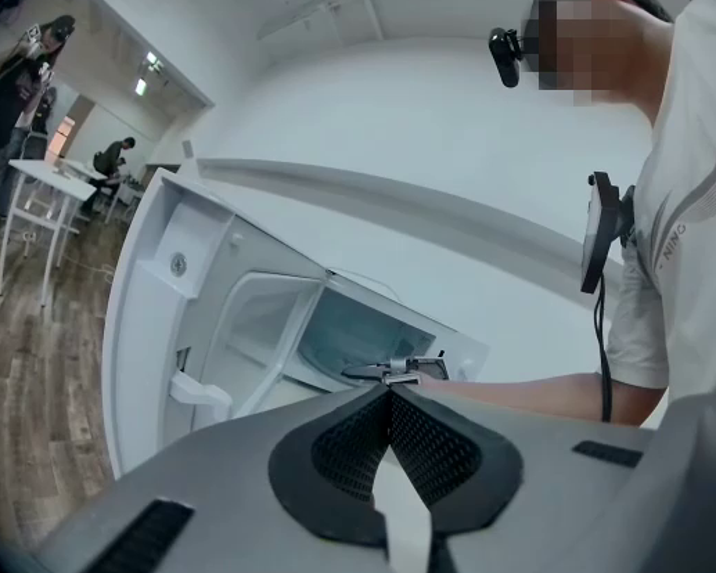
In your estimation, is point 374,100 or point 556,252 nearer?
point 556,252

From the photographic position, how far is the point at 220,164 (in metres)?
1.654

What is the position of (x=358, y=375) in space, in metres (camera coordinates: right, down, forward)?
(-0.003, 0.167, 0.376)

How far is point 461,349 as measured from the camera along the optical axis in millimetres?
451

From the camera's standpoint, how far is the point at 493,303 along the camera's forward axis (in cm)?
70.2

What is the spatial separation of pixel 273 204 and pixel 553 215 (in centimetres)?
149.9

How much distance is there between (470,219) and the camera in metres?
0.781

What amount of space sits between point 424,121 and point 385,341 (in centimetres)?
101.8

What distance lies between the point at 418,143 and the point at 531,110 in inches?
24.24

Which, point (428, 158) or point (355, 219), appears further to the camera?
point (355, 219)

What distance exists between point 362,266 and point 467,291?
47.3 cm

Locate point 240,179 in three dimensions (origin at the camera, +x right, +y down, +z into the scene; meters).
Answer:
(-1.022, -0.899, 1.582)

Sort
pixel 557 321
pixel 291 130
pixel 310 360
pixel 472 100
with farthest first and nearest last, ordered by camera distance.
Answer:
1. pixel 291 130
2. pixel 472 100
3. pixel 557 321
4. pixel 310 360

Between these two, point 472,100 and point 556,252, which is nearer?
point 556,252

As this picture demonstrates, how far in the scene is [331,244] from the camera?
104.9 centimetres

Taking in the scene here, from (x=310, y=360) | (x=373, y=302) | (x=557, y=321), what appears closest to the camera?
(x=373, y=302)

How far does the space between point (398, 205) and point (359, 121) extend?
55.5cm

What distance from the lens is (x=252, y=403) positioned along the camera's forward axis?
253 mm

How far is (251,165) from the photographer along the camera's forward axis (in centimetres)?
139.8

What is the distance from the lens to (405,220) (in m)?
0.918

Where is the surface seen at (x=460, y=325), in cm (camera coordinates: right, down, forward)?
(39.3, 15.6, 73.8)

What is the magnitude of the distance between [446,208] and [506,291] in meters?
0.427

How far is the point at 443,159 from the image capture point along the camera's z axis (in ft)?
2.405
